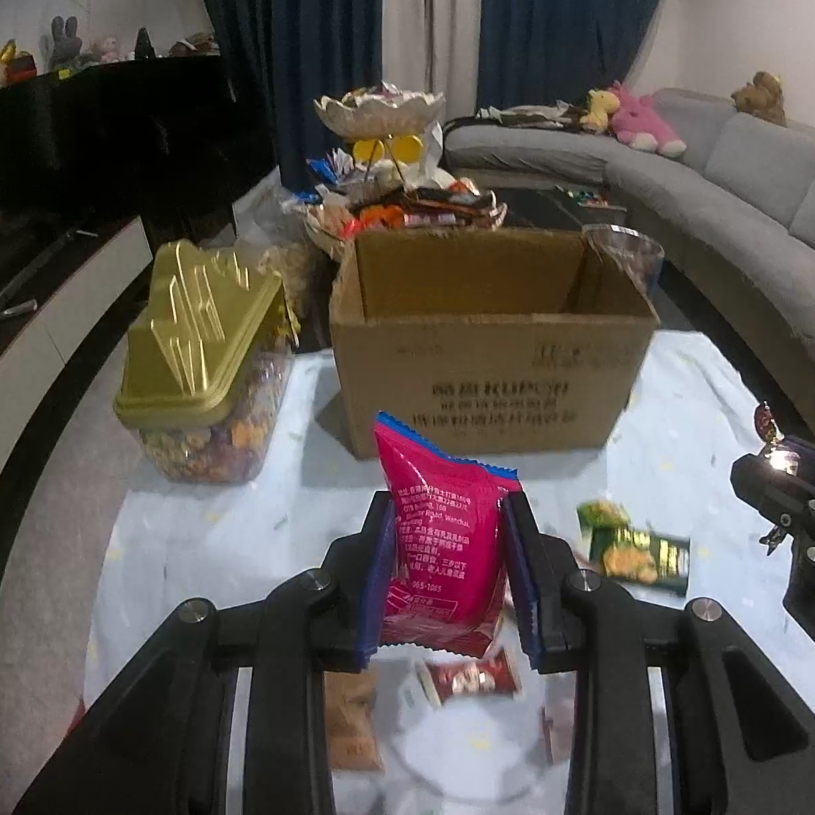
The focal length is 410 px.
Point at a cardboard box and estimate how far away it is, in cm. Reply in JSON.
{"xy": [507, 339], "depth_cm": 26.7}
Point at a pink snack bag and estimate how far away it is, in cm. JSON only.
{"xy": [447, 583], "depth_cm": 9.9}
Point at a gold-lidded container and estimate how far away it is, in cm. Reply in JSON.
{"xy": [209, 353], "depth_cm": 28.5}
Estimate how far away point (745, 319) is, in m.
0.940
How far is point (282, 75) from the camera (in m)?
1.726
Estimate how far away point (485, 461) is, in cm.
36.0
